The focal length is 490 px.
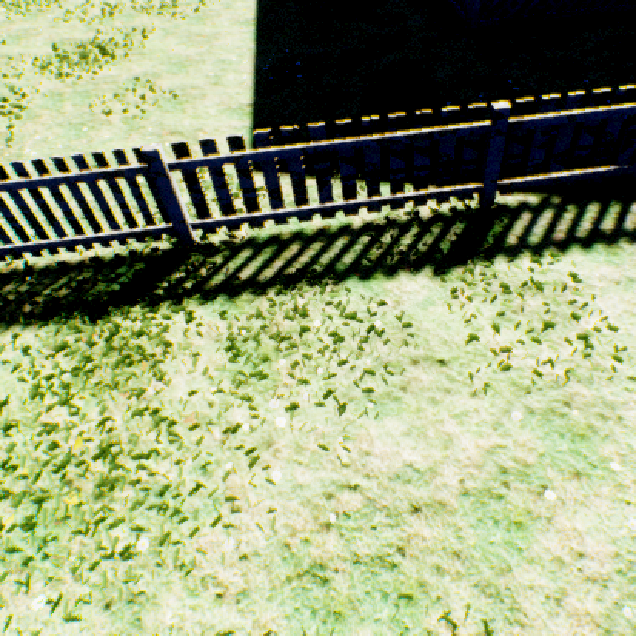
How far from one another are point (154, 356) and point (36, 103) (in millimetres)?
6497

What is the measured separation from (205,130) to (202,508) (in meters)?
5.62

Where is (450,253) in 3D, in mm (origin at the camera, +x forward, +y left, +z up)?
(5248, -1458, 723)

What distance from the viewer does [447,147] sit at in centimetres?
505

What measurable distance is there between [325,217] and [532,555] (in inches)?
151

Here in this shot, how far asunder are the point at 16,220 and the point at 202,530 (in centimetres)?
385

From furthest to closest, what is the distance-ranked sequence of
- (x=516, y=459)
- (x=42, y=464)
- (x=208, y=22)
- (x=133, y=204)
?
(x=208, y=22)
(x=133, y=204)
(x=42, y=464)
(x=516, y=459)

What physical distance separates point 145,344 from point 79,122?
5.10 metres

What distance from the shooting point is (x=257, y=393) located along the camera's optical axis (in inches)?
177

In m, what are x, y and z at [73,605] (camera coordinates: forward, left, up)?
(3.65, 1.57, -1.84)

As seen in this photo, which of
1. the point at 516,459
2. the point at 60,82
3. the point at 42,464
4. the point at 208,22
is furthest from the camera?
the point at 208,22

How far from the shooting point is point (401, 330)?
4705mm

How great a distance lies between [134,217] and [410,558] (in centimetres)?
429

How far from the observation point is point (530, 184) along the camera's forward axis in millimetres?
5470

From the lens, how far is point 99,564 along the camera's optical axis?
383 centimetres

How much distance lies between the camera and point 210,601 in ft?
11.8

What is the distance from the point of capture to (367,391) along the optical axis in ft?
14.2

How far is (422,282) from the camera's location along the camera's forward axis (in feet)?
16.5

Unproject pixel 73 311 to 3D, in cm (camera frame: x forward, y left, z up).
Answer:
(537, 251, 11)

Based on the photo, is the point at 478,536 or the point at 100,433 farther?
the point at 100,433

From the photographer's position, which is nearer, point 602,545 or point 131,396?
point 602,545

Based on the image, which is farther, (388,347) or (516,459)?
(388,347)

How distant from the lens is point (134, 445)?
432 cm
